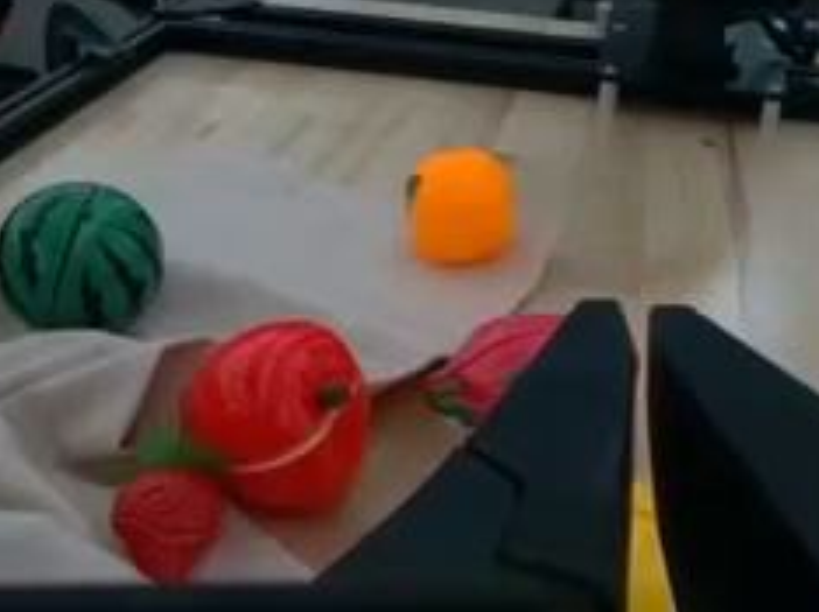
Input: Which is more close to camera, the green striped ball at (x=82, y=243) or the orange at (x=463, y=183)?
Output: green striped ball
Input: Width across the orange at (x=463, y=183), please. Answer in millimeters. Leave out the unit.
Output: 46
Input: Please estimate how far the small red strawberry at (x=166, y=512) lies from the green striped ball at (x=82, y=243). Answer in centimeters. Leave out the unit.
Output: 13.4
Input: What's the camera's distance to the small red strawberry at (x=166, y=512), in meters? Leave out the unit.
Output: 0.332
